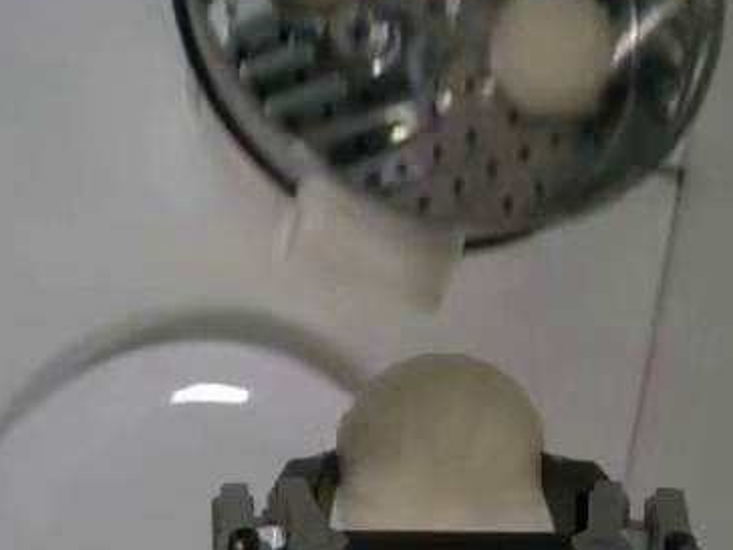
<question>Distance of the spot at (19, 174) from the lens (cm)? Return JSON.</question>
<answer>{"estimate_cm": 47.5}</answer>
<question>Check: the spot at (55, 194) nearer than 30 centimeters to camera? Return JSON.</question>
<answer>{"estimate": false}</answer>
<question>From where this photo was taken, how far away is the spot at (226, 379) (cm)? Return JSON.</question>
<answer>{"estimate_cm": 47.2}</answer>
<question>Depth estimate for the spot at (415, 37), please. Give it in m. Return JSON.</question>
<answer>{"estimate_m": 0.390}</answer>
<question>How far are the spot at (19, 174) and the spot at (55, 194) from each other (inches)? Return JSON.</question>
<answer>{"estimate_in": 1.0}</answer>
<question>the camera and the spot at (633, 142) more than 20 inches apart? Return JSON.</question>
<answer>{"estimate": false}</answer>
